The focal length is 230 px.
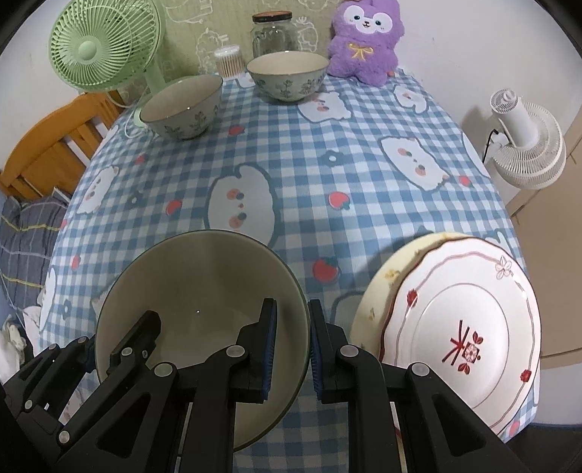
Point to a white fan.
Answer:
(525,139)

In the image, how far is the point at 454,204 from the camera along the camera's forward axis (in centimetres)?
22.9

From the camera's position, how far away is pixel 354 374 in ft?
0.214

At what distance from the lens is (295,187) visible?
0.248 metres

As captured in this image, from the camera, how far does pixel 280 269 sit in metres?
0.118

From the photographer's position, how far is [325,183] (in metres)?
0.248

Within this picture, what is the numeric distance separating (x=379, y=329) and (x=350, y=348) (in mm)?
73

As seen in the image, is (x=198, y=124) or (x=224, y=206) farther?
(x=198, y=124)

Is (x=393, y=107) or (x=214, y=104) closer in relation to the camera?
(x=214, y=104)

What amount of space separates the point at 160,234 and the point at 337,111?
0.296 meters

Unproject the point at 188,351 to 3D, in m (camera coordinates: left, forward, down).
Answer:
(0.070, 0.134, 0.078)

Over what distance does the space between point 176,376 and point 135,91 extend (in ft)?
2.150

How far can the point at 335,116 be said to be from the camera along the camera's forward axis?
0.308 metres

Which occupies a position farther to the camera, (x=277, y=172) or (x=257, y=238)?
(x=277, y=172)

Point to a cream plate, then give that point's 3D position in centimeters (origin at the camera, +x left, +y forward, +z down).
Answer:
[382, 286], at (-6.4, 15.2, 3.5)

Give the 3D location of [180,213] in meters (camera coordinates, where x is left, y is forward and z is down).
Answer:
(0.124, 0.241, -0.027)

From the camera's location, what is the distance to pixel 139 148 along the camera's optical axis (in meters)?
0.310

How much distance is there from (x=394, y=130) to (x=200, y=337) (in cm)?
34.5

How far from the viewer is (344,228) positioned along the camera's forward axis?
221 millimetres
